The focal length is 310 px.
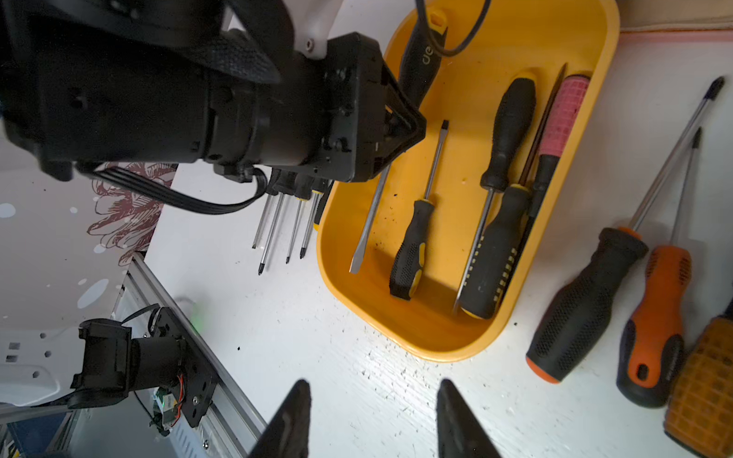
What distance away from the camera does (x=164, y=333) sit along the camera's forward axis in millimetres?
491

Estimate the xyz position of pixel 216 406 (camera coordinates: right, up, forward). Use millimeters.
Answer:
(-192, -210, 406)

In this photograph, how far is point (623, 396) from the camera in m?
0.19

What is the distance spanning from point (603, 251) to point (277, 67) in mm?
205

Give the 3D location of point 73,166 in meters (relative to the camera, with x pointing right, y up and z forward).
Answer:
(-0.103, 0.021, 0.109)

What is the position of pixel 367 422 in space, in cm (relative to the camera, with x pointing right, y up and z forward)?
(0.1, -15.9, 28.2)

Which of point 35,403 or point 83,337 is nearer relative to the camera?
point 35,403

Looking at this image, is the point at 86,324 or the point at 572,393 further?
the point at 86,324

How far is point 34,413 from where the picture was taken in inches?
12.67

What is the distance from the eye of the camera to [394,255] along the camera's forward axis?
293 millimetres

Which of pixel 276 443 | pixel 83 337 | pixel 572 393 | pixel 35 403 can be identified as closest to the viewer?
pixel 276 443

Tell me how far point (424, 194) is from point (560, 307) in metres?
0.14

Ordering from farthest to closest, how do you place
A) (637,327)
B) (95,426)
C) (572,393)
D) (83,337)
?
(95,426)
(83,337)
(572,393)
(637,327)

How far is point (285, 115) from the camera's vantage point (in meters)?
0.13

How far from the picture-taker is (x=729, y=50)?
18.6cm

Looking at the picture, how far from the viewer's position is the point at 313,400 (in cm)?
32.0

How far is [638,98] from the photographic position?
8.20 inches

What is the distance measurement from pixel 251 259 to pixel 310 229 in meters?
0.11

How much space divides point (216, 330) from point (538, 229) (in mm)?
420

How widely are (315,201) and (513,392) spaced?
0.26 metres

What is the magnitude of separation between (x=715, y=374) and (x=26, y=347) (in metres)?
0.53

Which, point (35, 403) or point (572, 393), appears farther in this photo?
point (35, 403)

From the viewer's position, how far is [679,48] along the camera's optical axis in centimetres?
20.0
